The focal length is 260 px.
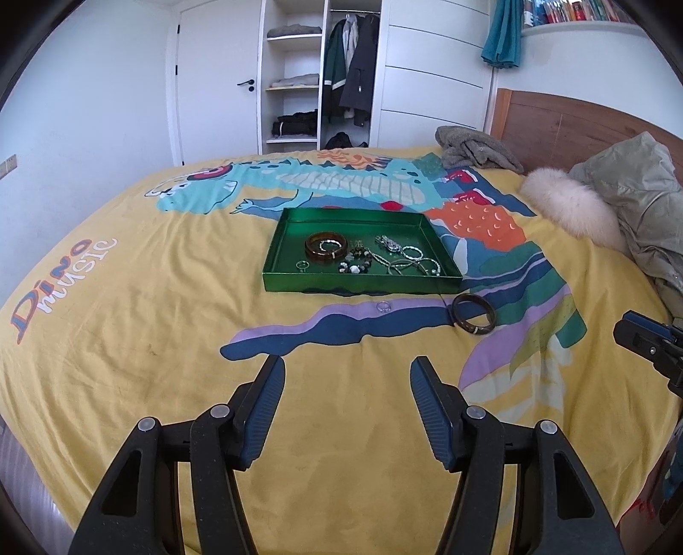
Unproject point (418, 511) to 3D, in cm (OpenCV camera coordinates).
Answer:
(6.5, 20.1, 17.1)

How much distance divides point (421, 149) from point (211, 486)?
1.382m

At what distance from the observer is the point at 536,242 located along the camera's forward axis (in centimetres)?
41.8

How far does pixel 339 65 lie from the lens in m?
1.185

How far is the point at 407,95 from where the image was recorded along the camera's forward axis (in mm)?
1229

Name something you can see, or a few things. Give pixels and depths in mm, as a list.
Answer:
- bed (128,343): 274 mm

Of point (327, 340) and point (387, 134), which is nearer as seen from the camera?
point (327, 340)

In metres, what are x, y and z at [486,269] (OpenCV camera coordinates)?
(0.254, -0.039, 0.432)

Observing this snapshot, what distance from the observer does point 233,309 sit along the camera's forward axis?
0.348m

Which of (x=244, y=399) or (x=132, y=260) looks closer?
(x=244, y=399)

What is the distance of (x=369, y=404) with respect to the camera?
0.848 feet

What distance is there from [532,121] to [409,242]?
1.027 m

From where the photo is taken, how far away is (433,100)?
123.3 cm

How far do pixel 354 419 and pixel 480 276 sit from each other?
325 mm

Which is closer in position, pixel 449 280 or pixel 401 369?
pixel 401 369

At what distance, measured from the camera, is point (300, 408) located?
0.825ft

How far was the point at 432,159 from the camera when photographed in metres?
0.957

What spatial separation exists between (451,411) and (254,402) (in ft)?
0.219
